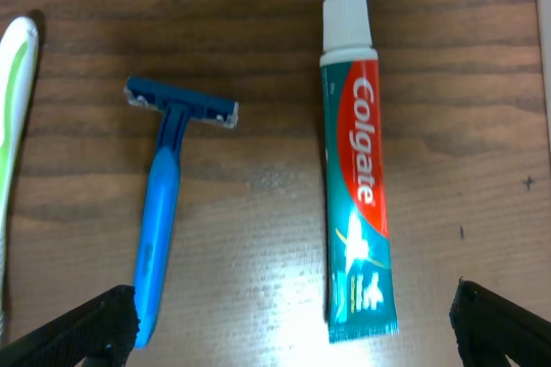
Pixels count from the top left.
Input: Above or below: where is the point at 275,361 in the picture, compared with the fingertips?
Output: In the picture, the point at 275,361 is below the fingertips.
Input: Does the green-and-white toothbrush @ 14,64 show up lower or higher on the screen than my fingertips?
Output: In the photo, the green-and-white toothbrush @ 14,64 appears higher than the fingertips.
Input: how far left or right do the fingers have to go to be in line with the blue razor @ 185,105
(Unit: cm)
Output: Estimate: 3.8 centimeters to the left.
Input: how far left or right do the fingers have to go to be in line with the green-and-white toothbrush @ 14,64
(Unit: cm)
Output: Estimate: 9.7 centimeters to the left.
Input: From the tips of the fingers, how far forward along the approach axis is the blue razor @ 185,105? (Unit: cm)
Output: Estimated 5.3 centimeters.
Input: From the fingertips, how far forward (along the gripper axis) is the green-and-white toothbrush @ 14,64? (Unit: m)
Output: The green-and-white toothbrush @ 14,64: 0.053 meters.
